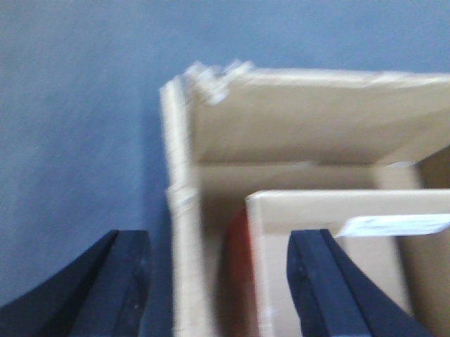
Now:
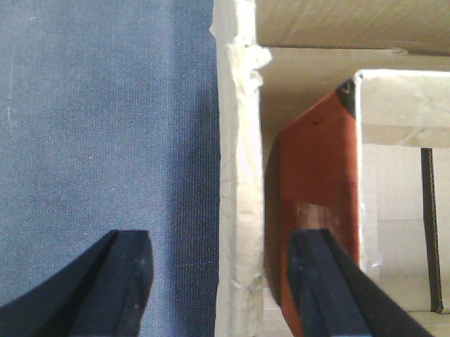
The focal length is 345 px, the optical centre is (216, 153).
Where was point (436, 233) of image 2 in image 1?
hidden
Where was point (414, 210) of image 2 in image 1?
hidden
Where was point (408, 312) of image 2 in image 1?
out of view
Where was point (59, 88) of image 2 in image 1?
[58, 198]
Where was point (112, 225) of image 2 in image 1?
hidden
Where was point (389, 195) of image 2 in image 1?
hidden
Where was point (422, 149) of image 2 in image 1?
hidden
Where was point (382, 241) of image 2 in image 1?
hidden
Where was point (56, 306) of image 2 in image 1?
on the gripper
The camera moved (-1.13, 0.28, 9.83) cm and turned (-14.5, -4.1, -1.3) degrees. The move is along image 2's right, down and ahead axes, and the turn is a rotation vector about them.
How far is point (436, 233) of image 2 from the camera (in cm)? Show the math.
Same point in image 1: hidden, so can't triangulate
Depth by eye ~ 29.1 cm
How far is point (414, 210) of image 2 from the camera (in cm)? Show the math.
Same point in image 1: hidden, so can't triangulate
Depth by eye ~ 29.6 cm
